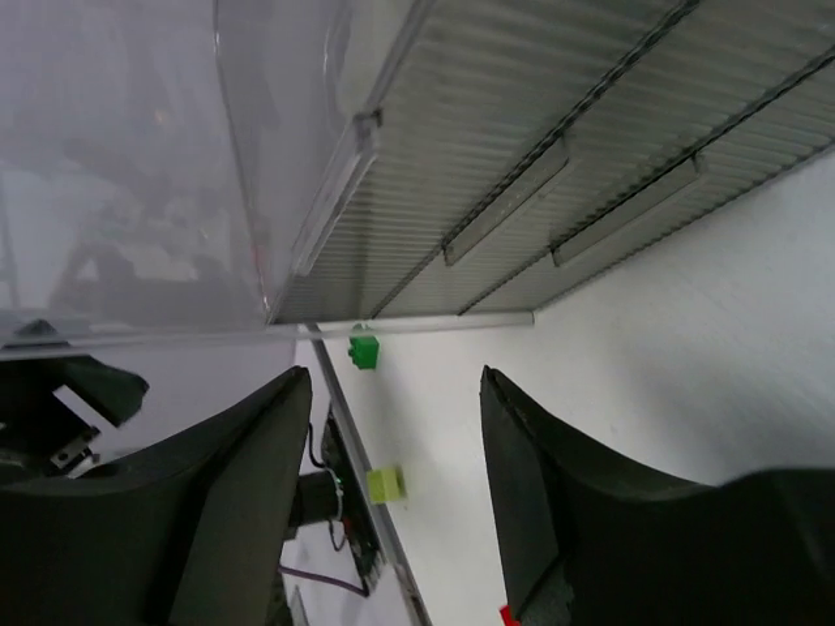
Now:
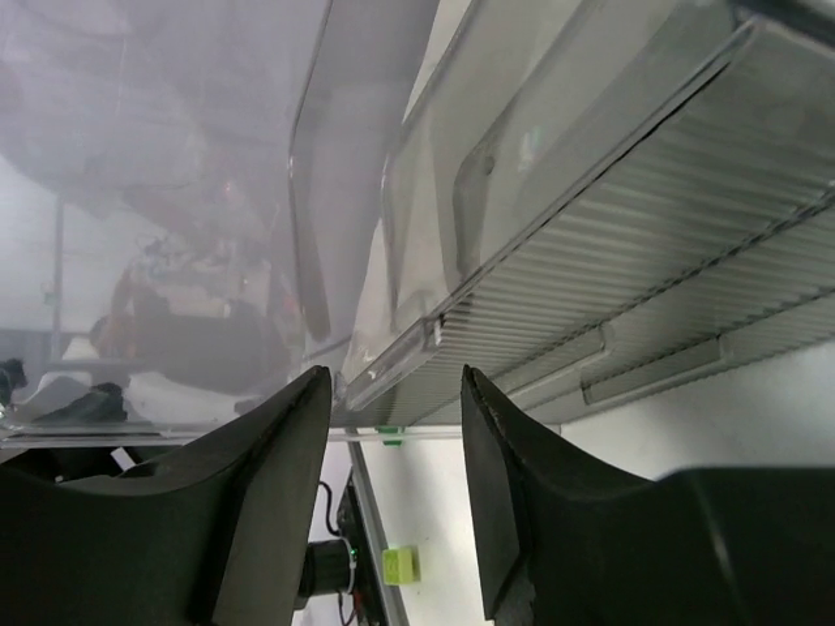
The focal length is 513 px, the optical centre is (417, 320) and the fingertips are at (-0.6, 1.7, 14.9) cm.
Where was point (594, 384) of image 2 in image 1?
[563, 243]
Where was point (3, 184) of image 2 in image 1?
out of view
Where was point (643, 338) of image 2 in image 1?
[611, 155]
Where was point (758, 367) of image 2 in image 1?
[735, 207]
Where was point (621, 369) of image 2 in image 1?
[592, 216]
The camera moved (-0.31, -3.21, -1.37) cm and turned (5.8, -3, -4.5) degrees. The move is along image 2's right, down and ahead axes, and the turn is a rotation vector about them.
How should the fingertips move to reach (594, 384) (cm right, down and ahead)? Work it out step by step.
Same point in image 1: (563, 243)
Lens distortion: small
Without the rotation = (563, 243) rotated by (-5.8, 3, 4.5) degrees = (595, 307)
Disparity in y = 307 - 384 = -77 px
Pixels from centre = 307 - 320 = -13 px
Depth = (focal length * move down - pixels from centre * move ahead) / disparity = (513 * (-3.21) - (-13) * (-1.37)) / (-77) = (-1646.73 - 17.81) / (-77) = -1664.54 / (-77) = 21.6 cm
Right of the camera = (x - centre x) * depth / focal length = (594 - 417) * 21.6 / 513 = 7.5 cm
Down from the camera = (y - centre y) * depth / focal length = (384 - 320) * 21.6 / 513 = 2.7 cm
Offset = (right, down, depth) - fingertips = (7.5, 2.7, 21.6) - (-0.6, 1.7, 14.9) = (8.1, 1.0, 6.7) cm
Is that point where the fingertips would close? no
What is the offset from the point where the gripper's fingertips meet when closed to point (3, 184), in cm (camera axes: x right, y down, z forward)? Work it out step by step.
Same point in image 1: out of view, so can't triangulate
Depth ~ 23.2 cm
Right of the camera ~ -19.0 cm
Down from the camera ~ -6.3 cm
Offset = (right, down, depth) - fingertips = (-19.0, -6.3, 23.2) - (-0.6, 1.7, 14.9) = (-18.4, -8.0, 8.3) cm
Is that point where the fingertips would close? no
